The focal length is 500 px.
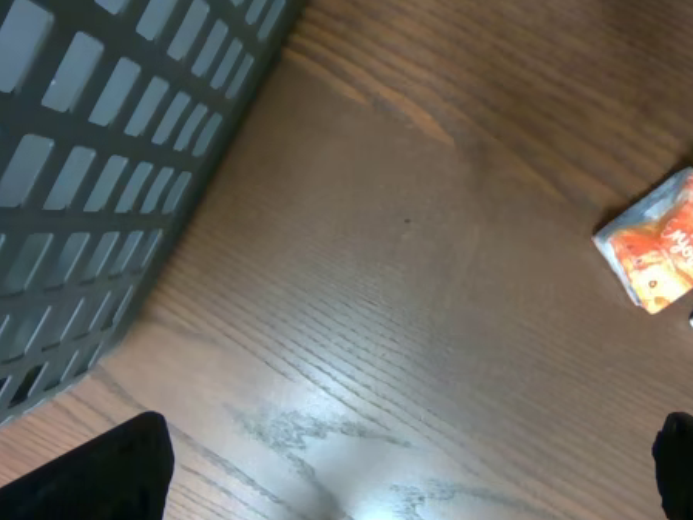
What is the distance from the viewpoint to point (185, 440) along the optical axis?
0.341 m

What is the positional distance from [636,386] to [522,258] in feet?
0.348

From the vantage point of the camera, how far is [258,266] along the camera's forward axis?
33.0cm

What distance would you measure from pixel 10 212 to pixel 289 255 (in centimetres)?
16.6

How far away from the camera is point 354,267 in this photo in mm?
319

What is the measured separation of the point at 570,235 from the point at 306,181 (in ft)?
0.552

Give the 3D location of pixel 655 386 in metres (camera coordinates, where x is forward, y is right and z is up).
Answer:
(0.286, 0.190, -0.078)

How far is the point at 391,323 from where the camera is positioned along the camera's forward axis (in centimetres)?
31.5

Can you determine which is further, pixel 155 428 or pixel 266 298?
pixel 266 298

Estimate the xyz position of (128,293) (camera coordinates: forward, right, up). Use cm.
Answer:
(30.5, -12.4, -2.0)

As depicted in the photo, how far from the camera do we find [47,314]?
0.233 metres

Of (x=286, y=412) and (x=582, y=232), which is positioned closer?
(x=582, y=232)

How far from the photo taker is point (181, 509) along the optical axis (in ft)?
1.124

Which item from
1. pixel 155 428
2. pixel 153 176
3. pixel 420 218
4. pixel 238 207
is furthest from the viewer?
pixel 238 207

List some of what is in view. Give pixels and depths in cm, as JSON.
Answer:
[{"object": "orange packet", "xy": [676, 241], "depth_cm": 25.1}]

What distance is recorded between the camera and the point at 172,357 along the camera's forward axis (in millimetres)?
342

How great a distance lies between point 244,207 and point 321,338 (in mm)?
97

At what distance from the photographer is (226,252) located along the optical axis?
33.4 centimetres
